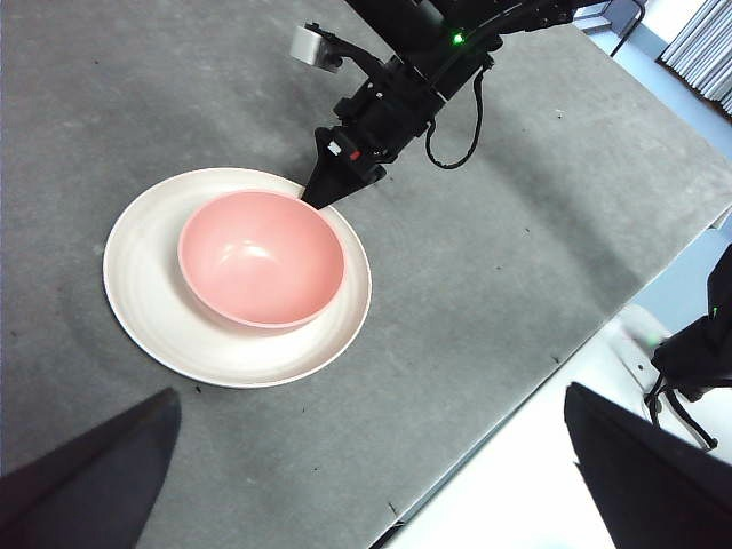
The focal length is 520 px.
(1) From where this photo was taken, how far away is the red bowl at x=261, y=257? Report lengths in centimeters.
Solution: Close to 43.7 cm.
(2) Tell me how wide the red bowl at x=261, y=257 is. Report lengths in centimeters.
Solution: 12.8 cm
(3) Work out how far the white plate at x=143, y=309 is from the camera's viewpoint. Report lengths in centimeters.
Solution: Close to 37.6 cm.
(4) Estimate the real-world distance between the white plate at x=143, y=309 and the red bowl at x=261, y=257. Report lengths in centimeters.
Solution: They're about 10.2 cm apart.
